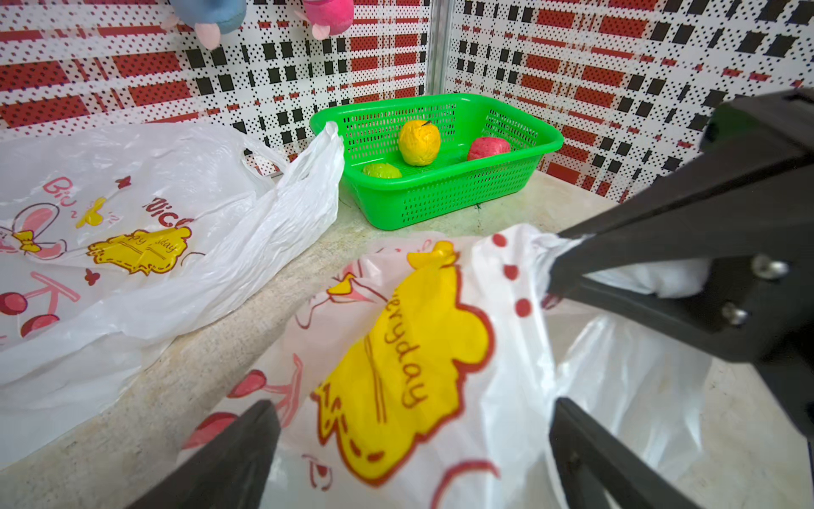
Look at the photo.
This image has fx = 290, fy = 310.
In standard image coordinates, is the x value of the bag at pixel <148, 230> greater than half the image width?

No.

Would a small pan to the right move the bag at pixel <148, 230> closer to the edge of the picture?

Yes.

